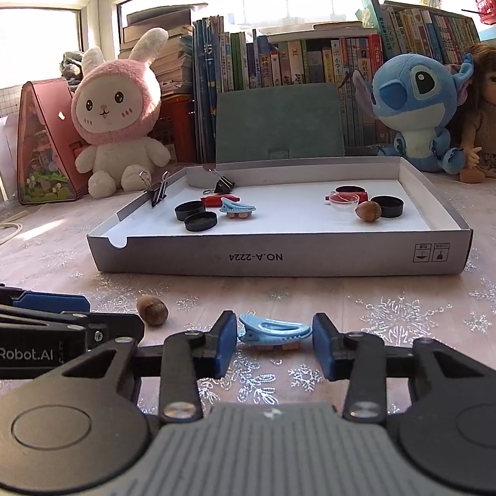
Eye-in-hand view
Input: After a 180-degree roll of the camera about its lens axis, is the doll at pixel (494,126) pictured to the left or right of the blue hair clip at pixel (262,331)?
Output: left
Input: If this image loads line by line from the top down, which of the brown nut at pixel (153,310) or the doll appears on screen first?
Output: the doll
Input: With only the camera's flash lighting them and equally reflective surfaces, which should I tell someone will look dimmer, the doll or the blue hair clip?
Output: the doll
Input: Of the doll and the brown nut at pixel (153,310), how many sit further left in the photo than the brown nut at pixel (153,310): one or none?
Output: none
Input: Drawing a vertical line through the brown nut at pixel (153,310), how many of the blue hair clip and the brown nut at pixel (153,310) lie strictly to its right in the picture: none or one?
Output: one
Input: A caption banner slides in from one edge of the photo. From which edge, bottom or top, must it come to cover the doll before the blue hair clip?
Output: top
